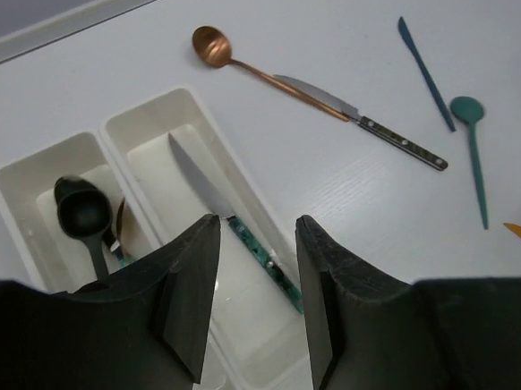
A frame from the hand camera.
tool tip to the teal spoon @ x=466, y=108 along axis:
270 mm
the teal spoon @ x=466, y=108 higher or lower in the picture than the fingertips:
higher
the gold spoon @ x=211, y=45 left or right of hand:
left
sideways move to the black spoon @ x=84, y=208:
left 167 mm
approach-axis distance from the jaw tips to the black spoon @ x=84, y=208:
102 mm
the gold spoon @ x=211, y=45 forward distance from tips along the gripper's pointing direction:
304 mm
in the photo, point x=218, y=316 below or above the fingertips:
below
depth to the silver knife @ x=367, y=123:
419 mm
